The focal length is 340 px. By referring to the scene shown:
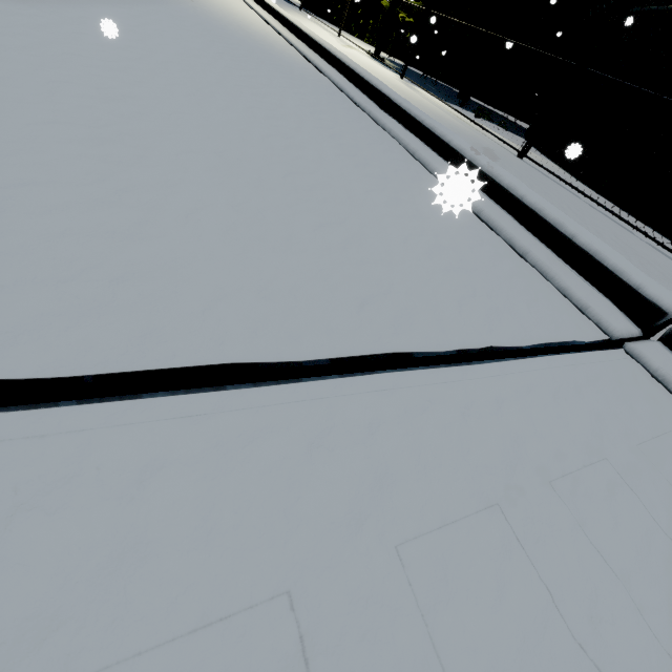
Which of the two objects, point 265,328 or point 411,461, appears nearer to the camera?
point 411,461

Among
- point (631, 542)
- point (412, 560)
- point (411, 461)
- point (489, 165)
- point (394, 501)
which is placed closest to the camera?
point (412, 560)

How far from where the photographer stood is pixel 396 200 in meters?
2.69

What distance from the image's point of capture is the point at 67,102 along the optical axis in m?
1.89

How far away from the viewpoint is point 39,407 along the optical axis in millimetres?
978

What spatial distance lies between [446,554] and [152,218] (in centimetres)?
164

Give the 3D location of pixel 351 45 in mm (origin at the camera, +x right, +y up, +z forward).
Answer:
(525, 10018, 11594)

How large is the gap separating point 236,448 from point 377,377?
0.58 m

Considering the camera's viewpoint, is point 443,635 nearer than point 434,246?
Yes

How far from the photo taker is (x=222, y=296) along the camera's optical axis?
4.14 ft

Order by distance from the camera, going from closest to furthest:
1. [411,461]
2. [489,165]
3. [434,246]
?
1. [411,461]
2. [434,246]
3. [489,165]

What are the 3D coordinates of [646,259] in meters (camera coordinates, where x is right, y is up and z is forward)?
(3.71, 0.91, 4.02)

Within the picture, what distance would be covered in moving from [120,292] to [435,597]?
1.27 metres

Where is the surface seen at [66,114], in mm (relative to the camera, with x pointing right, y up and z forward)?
(-1442, 1183, 1799)

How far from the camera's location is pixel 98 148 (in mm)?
1688

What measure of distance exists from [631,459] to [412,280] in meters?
1.28

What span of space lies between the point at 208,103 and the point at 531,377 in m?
3.07

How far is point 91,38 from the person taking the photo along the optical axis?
2.78 meters

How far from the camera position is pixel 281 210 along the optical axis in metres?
1.89

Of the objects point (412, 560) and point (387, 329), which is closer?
point (412, 560)

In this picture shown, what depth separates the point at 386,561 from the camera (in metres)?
0.84

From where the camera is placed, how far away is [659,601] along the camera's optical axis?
3.44 ft

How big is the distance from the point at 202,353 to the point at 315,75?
20.3ft
